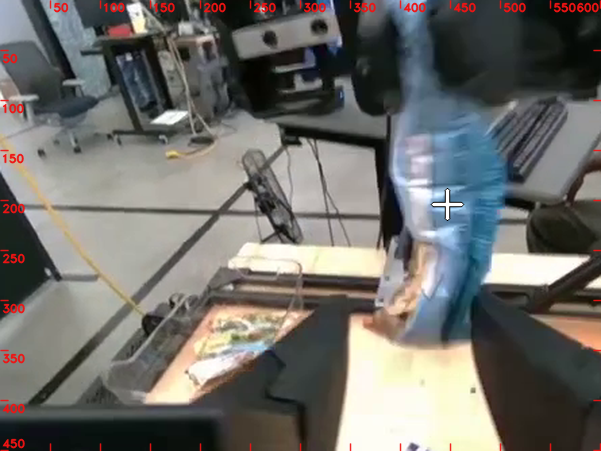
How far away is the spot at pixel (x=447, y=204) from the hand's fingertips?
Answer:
0.029m.
